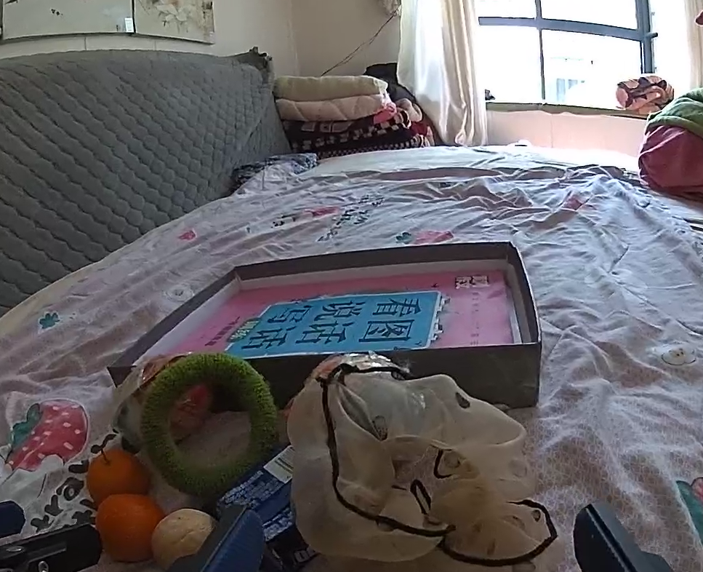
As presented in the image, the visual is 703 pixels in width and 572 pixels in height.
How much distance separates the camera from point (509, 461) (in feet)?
0.487

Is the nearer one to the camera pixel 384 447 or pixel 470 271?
pixel 384 447

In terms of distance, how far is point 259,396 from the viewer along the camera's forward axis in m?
0.225

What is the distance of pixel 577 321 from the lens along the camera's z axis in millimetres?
306

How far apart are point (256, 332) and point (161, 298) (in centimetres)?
18.2

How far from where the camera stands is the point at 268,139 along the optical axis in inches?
72.05

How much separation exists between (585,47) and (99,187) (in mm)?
3501

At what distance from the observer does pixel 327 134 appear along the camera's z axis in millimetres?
2030

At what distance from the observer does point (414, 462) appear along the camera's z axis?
15.6cm

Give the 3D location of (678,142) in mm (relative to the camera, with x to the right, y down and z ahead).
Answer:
(682, -365, 756)

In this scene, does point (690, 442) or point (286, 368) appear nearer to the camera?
point (690, 442)

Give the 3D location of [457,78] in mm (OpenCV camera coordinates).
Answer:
(593, -1328, 2532)

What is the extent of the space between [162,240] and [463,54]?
235.7cm

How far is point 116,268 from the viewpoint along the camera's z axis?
688 mm

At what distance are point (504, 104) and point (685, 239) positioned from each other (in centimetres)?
258.1

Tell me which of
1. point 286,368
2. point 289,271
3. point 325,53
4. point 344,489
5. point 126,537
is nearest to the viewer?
point 344,489

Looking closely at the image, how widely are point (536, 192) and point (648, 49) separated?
10.864ft

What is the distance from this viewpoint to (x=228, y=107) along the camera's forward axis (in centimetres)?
155.9

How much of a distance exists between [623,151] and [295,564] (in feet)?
10.362

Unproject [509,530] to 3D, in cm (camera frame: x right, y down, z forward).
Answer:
(5.4, 8.3, 12.9)

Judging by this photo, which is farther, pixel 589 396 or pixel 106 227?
pixel 106 227

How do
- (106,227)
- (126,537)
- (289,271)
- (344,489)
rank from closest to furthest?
(344,489) < (126,537) < (289,271) < (106,227)

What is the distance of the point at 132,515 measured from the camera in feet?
0.569
